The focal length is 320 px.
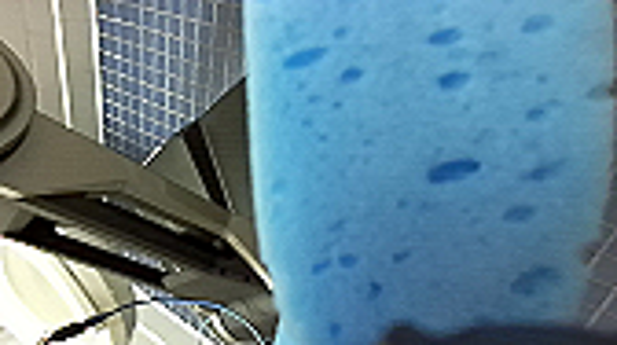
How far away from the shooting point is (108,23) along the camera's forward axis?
979mm

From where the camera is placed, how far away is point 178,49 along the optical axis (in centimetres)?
86.9

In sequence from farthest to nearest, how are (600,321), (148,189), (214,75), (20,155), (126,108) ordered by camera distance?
(126,108) > (214,75) > (600,321) > (148,189) > (20,155)

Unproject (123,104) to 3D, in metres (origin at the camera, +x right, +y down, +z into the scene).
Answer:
(-0.588, -0.236, 1.063)

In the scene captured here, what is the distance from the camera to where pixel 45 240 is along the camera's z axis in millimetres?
312

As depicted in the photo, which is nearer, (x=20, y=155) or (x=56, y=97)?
(x=20, y=155)

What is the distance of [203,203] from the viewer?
13.78 inches

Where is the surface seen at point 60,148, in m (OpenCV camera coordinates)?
(-0.200, -0.022, 0.266)

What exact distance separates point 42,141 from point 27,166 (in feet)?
0.08

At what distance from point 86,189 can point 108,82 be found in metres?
0.97

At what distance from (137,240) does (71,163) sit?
0.09m

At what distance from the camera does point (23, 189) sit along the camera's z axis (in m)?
0.24

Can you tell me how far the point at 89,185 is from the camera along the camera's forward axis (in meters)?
0.27

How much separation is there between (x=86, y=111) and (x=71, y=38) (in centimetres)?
23.9

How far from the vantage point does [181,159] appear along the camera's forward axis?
0.58m

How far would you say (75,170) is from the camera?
0.27 metres

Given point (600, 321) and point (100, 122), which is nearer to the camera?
point (600, 321)
